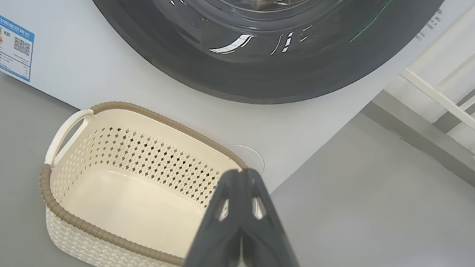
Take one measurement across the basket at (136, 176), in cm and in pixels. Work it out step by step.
True size ≈ 23.1 cm
Opposite edges: (91, 263), (167, 119)
Apparent size = √((167 − 91)² + (263 − 119)²) = 163 px
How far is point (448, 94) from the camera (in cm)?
144.2
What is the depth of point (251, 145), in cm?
57.9
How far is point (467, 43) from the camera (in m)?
1.286
